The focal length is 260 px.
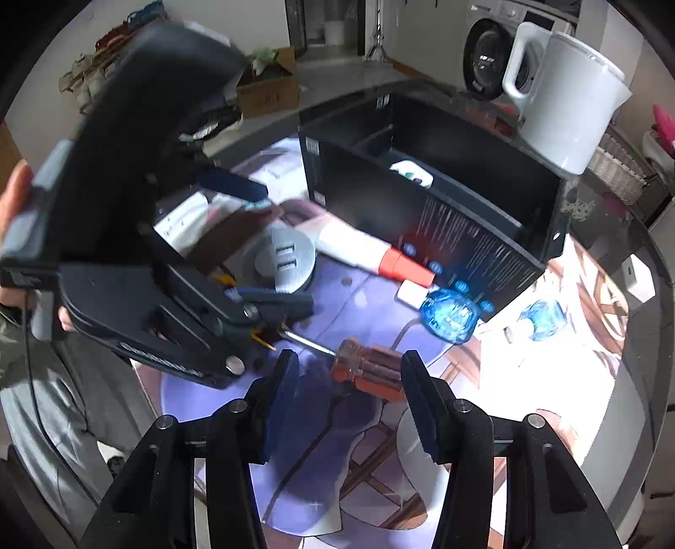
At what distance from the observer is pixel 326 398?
14.6 centimetres

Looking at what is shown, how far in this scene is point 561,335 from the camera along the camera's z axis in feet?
0.513

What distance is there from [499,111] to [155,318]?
59.3 centimetres

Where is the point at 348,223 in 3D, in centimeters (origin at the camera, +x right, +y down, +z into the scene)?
(-0.1, -5.5, 20.0)

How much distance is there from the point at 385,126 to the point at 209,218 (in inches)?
7.62

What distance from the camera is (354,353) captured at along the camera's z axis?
137 millimetres

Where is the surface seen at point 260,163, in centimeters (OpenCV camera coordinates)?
(-9.8, -14.2, 24.7)

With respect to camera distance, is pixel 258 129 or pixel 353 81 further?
pixel 353 81

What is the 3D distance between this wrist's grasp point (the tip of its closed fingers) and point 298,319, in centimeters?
5.6

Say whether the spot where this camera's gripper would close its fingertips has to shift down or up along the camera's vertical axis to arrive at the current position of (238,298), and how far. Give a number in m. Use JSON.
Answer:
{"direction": "up", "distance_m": 0.034}

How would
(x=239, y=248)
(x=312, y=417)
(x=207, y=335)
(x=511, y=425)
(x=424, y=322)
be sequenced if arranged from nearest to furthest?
(x=511, y=425) → (x=207, y=335) → (x=312, y=417) → (x=424, y=322) → (x=239, y=248)

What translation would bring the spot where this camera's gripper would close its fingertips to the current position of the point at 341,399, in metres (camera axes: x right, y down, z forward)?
(-0.006, 0.027, 0.016)

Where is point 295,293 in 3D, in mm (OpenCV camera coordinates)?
(-29, 0, 136)

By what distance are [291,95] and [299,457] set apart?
1558mm

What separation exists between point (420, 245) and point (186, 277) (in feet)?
0.431

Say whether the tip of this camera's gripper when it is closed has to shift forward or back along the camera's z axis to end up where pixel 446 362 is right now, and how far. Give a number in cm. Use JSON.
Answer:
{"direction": "forward", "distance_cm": 2.4}

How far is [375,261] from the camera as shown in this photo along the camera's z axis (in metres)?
0.167

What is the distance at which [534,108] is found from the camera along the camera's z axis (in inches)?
9.84

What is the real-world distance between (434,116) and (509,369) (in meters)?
0.215

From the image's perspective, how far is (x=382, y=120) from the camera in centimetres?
20.7

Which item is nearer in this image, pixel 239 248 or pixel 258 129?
pixel 239 248

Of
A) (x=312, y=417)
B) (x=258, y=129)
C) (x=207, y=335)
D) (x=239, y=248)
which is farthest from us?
(x=258, y=129)

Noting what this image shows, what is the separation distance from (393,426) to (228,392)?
0.106 meters

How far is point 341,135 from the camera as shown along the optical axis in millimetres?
185

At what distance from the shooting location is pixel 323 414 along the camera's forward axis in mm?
141

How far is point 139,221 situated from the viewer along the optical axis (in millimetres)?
82

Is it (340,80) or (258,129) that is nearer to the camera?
(258,129)
